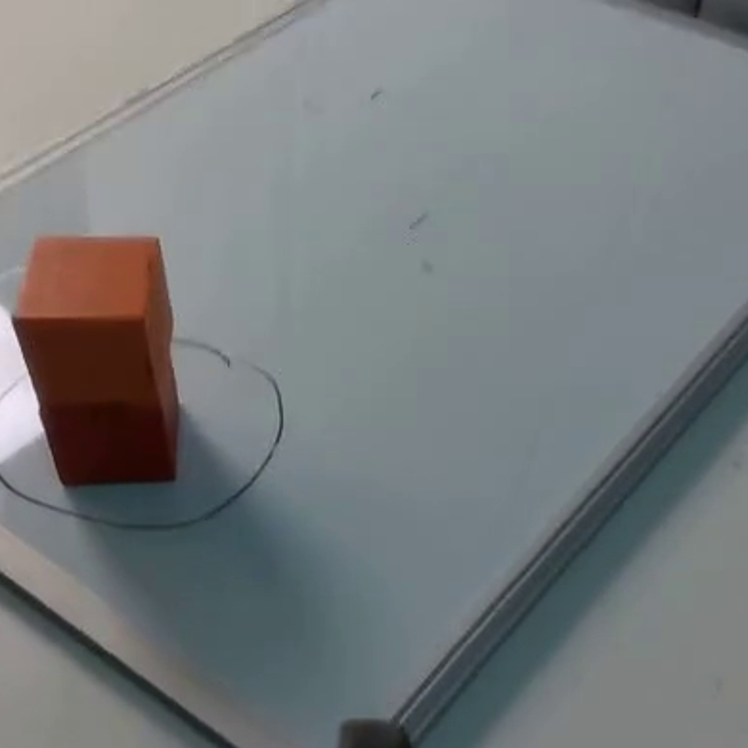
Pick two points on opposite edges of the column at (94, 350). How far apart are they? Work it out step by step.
Real span ≈ 10.6 cm
Edge pixels: (87, 235), (104, 483)
Span in pixels = sqrt((104 - 87)^2 + (483 - 235)^2) = 249 px
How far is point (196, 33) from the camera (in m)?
0.786
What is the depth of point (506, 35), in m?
0.759
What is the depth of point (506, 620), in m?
0.461
